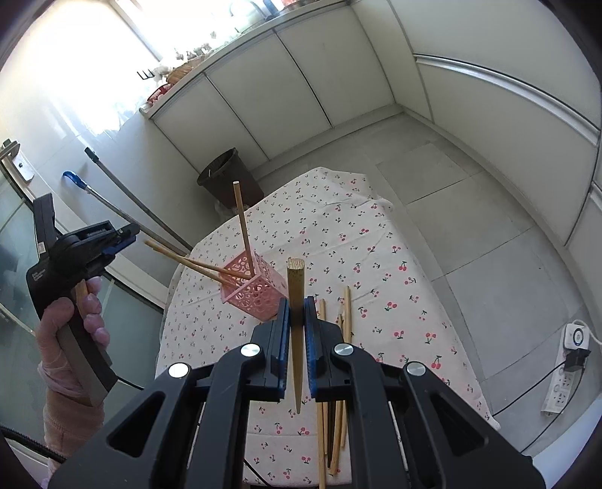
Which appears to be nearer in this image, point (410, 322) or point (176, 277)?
point (410, 322)

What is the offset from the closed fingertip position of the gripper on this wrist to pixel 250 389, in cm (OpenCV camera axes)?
(-1.7, 1.0, -6.4)

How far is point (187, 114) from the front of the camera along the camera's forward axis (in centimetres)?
97.4

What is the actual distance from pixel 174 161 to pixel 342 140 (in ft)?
3.057

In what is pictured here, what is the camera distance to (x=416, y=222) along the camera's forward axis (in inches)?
25.65

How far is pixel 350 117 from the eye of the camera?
3.584ft

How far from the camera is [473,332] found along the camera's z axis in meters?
0.393

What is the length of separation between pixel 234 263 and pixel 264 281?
0.254ft

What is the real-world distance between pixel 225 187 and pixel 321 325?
1.053m

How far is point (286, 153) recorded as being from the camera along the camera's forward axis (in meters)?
1.236

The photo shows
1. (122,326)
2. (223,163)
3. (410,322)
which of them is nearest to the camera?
(410,322)

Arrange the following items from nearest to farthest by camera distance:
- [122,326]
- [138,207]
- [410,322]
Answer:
[410,322] < [122,326] < [138,207]

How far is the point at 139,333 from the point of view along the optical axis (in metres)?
0.499

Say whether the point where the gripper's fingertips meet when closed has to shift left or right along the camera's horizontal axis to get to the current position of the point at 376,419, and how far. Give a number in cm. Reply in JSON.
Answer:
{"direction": "right", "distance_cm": 2.0}

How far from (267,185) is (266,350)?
1.256 metres

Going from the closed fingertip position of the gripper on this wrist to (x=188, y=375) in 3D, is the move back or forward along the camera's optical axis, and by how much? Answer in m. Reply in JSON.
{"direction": "back", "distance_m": 0.067}

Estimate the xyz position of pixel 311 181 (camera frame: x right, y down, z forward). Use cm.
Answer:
(3.6, -16.8, 56.5)

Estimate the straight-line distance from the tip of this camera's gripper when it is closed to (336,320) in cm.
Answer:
21.9

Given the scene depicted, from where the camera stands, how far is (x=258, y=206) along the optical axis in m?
0.622

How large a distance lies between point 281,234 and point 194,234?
706mm

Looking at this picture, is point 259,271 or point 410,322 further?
point 259,271

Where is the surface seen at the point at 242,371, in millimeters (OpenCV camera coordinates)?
(-18, 40, 67)

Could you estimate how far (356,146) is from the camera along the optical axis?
1.071 metres

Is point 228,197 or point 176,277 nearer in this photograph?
point 176,277

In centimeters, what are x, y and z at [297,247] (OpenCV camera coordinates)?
(0.1, -0.2, 45.5)

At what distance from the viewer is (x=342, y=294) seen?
13.74 inches

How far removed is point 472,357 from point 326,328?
50.8 centimetres
